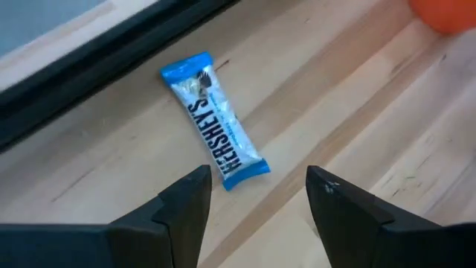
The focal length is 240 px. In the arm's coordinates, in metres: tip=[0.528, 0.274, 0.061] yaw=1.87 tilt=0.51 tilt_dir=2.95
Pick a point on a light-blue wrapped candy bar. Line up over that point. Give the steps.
Light-blue wrapped candy bar: at (216, 141)
Spot straight below the gripper: (235, 172)
Gap right in the picture: about -0.014 m
Gap up in the picture: about 0.019 m
Picture right, in the arm's axes = (cos(yaw), sin(yaw)) = (cos(1.87), sin(1.87)) = (-0.295, 0.956)
Picture up, in the arm's axes = (-sin(yaw), cos(yaw)) = (-0.956, -0.295)
Move = gap right * picture right + gap up * picture up = -0.014 * (-0.295, 0.956) + 0.019 * (-0.956, -0.295) = (-0.014, -0.019) m
Target = tip + move = (0.528, 0.274) + (-0.014, -0.019) = (0.514, 0.255) m
Length of the move = sqrt((-0.014)^2 + (-0.019)^2) = 0.024 m
Already lined up (within 0.02 m)? 0.024 >= 0.02, so no
